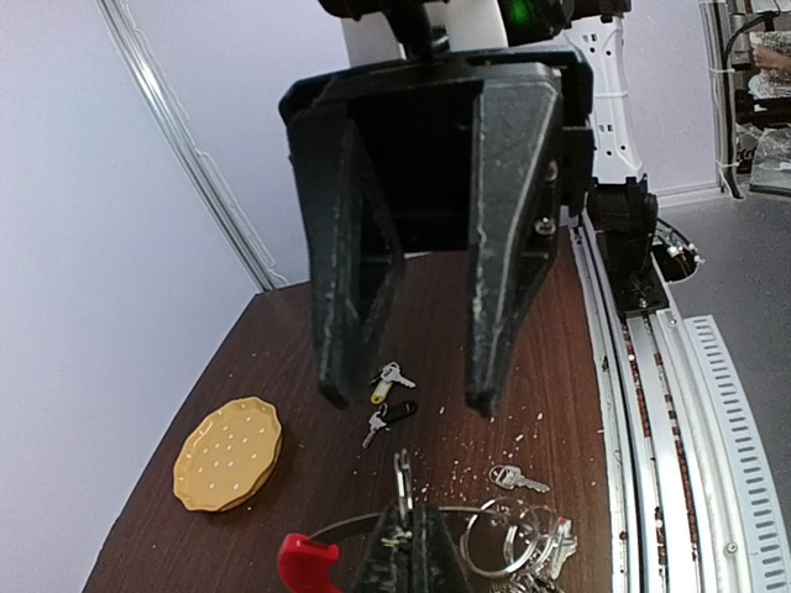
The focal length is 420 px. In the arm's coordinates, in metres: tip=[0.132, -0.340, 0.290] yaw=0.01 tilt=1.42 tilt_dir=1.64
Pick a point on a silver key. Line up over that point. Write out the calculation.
Silver key: pixel (375, 420)
Where the gripper would land: below the image
Offset right in the image ≈ -0.155 m
Offset up in the image ≈ 0.286 m
Image right, in the arm's axes = (cos(yaw), sin(yaw)) = (cos(0.01), sin(0.01)) = (1.000, 0.010)
Image up, in the arm's axes = (-sin(yaw), cos(yaw)) = (-0.010, 1.000)
Move = offset right × image right + offset up × image up = -0.155 × (1.000, 0.010) + 0.286 × (-0.010, 1.000) = (-0.158, 0.284) m
Goal = tip + move = (0.132, -0.340) + (-0.158, 0.284) = (-0.026, -0.056) m
Distance to move = √((-0.158)² + 0.284²) = 0.325 m
Lined up before the move (within 0.02 m)? 0.325 ≥ 0.02, so no
